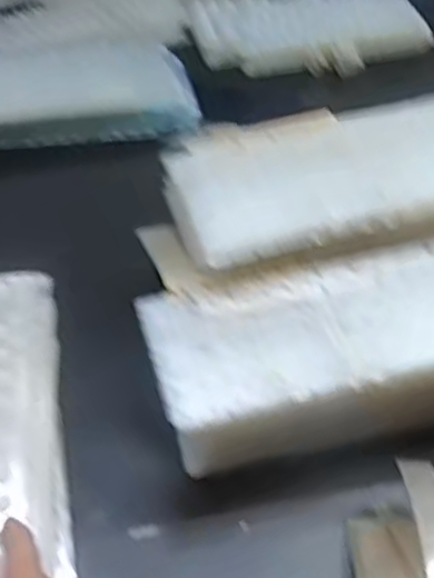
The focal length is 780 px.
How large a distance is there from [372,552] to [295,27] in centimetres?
67.3

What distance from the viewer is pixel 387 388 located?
0.59 m

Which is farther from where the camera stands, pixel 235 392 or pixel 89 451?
pixel 89 451

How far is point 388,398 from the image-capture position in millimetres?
594

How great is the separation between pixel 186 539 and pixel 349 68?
25.68 inches

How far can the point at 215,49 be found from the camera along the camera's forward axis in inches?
38.60

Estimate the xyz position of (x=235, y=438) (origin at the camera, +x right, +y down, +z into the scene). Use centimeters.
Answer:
(1.3, 11.2, 60.5)

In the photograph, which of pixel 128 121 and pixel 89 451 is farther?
pixel 128 121

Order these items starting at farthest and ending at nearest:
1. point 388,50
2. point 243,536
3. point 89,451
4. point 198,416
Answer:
point 388,50, point 89,451, point 243,536, point 198,416

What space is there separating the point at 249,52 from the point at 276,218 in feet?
1.45

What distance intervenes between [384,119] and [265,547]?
16.10 inches

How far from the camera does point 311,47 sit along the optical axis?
3.244 feet

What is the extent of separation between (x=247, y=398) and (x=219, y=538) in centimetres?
13.3

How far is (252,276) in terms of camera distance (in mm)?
628

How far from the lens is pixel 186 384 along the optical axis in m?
0.57

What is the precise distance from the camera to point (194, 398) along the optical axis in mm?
561

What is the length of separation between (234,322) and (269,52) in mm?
502

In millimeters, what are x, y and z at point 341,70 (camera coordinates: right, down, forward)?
(162, -286, 1010)

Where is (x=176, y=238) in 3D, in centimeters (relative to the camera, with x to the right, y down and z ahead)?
(-3.4, -4.3, 65.3)

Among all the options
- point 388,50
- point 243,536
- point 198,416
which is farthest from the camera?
point 388,50

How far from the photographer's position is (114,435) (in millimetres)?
737

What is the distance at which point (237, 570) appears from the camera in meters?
0.61
